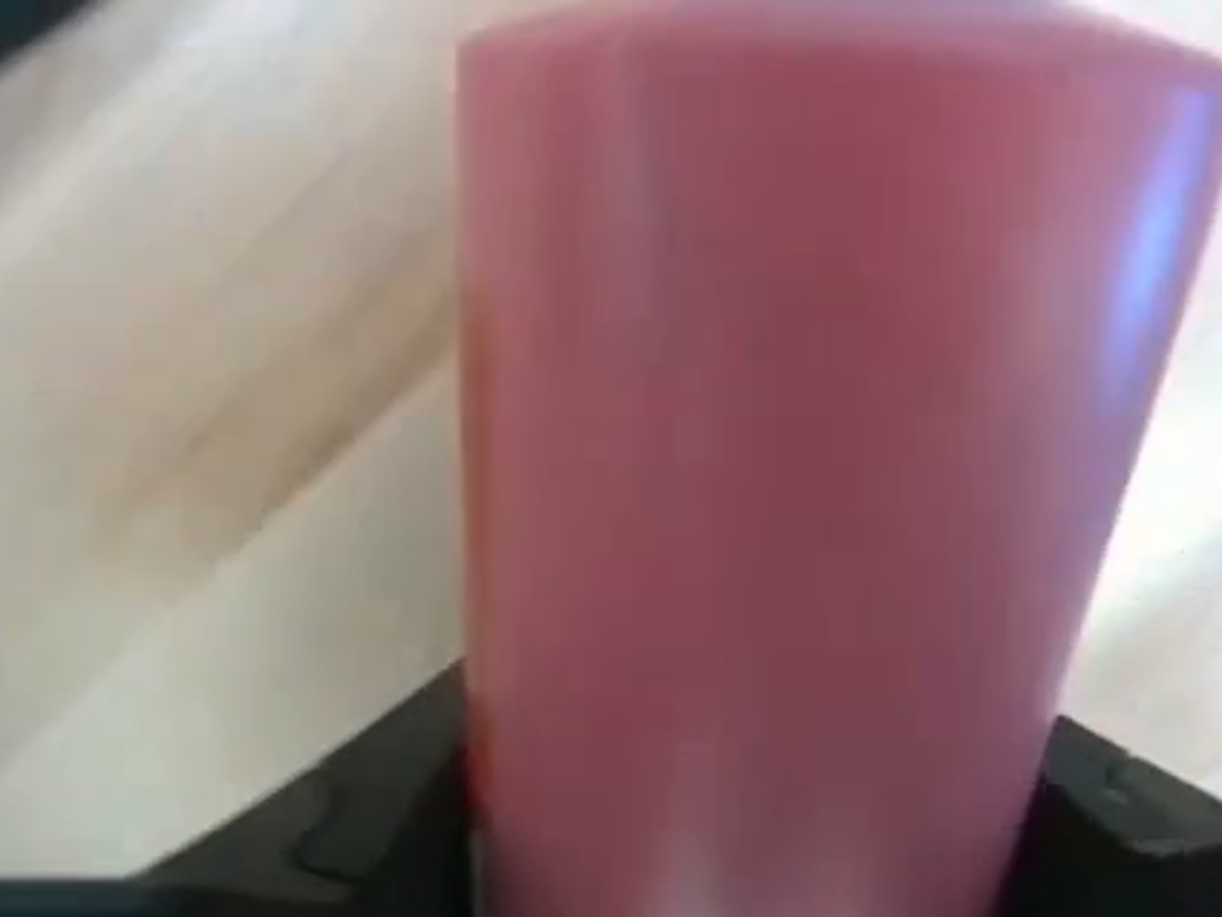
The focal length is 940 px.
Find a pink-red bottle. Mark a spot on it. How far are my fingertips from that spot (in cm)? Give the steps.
Where the fingertips would meet: at (677, 691), depth: about 11.0 cm
Pink-red bottle: at (837, 211), depth: about 5.1 cm
Ahead = object depth - fingertip depth = 5.1 - 11.0 = -5.9 cm
Right of the fingertips: about 0.3 cm
Down from the fingertips: about -3.6 cm
Straight-line distance = sqrt(ahead^2 + right^2 + down^2) = sqrt((-5.9)^2 + 0.3^2 + (-3.6)^2) = 6.9 cm
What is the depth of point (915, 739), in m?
0.063
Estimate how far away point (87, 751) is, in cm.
11.4
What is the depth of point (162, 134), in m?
0.095
